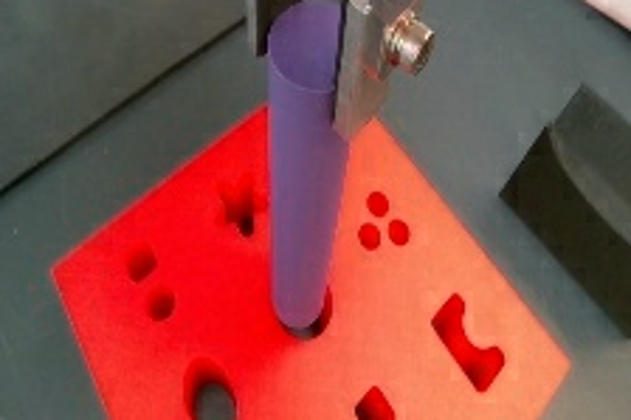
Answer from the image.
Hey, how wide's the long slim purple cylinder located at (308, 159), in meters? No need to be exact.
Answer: About 0.03 m.
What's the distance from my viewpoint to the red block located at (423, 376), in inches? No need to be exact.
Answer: About 10 in.
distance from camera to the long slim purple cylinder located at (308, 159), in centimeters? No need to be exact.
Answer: About 16 cm.
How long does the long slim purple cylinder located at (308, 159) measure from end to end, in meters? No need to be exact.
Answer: About 0.14 m.
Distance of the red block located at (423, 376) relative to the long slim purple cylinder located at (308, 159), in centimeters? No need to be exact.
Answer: About 16 cm.
